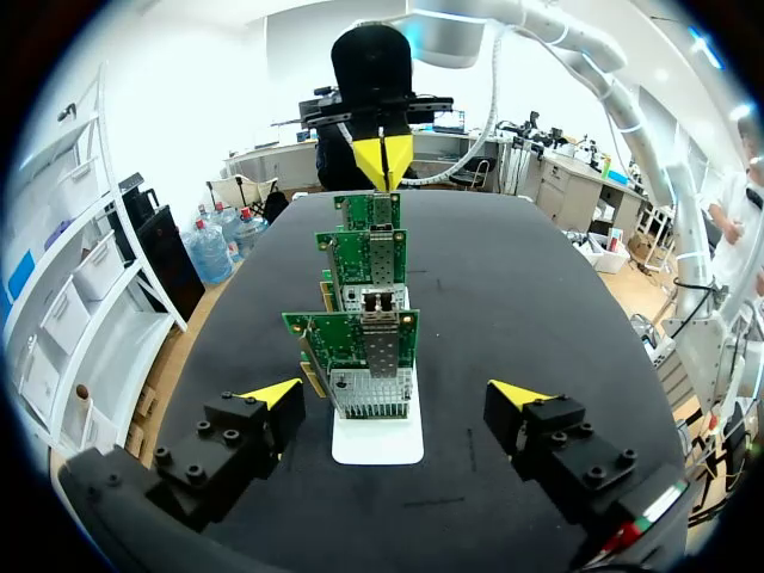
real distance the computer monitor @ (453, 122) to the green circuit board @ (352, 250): 272.9 cm
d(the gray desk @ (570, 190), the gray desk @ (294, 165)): 293.7 cm
